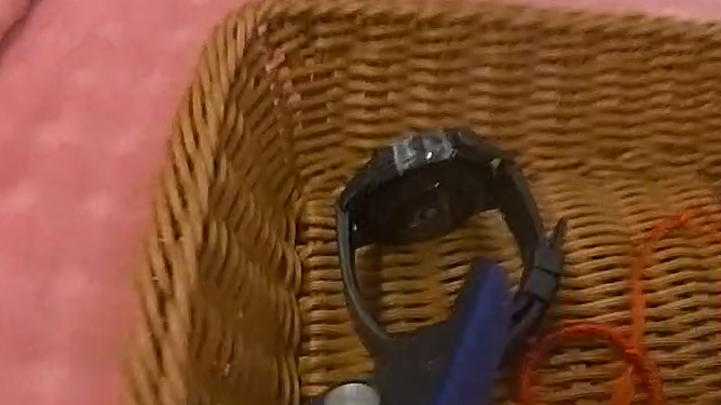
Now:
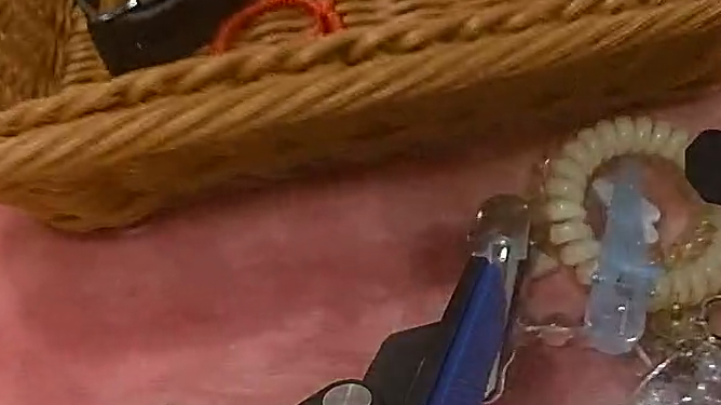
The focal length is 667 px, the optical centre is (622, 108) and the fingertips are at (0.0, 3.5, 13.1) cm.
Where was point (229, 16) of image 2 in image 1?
[529, 350]
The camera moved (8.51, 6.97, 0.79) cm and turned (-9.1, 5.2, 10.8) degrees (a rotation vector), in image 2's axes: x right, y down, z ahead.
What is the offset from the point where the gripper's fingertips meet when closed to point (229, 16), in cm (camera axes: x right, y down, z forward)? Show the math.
Match in image 1: (529, 350)
Lens distortion: too large to triangulate
Estimated depth: about 17.2 cm
Right of the camera: about -11.7 cm
Down from the camera: about -2.7 cm
From the fingertips = (right, down, depth) - fingertips = (-11.7, -2.7, 17.2) - (0.0, 3.5, 13.1) = (-11.7, -6.2, 4.1) cm
Is that point where the fingertips would close? no
